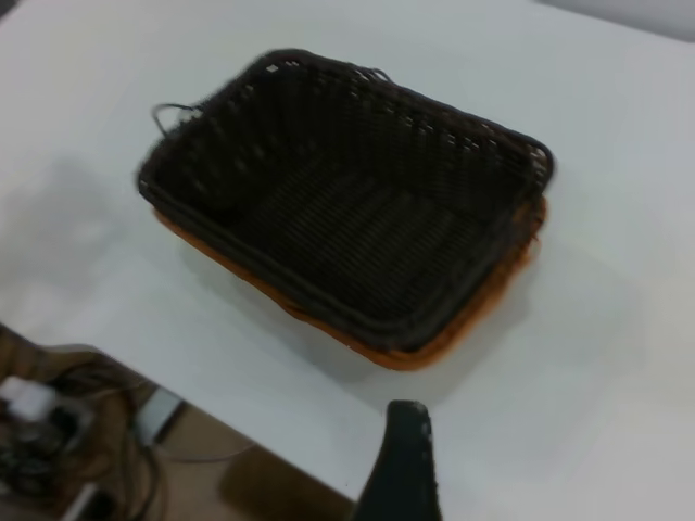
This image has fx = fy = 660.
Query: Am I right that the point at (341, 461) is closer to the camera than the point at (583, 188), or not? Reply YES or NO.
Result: YES
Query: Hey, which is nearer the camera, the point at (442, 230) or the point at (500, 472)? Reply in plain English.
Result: Of the two, the point at (442, 230) and the point at (500, 472), the one nearest the camera is the point at (500, 472).
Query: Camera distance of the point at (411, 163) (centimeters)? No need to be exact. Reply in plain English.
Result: From the viewpoint of this photo, the point at (411, 163) is 62 centimetres away.
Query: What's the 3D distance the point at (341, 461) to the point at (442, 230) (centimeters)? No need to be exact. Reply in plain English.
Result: Measured in 3D, the distance from the point at (341, 461) to the point at (442, 230) is 23 centimetres.
